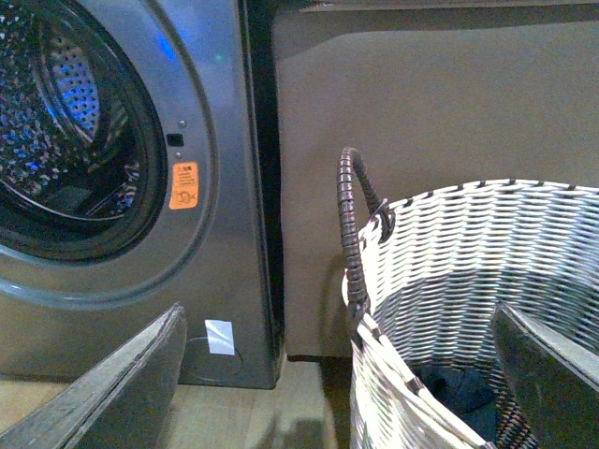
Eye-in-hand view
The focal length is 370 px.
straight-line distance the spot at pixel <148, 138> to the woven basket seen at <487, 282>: 46 cm.
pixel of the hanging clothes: Not in the image.
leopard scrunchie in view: 0.
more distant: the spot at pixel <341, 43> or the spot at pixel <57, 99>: The spot at pixel <57, 99>.
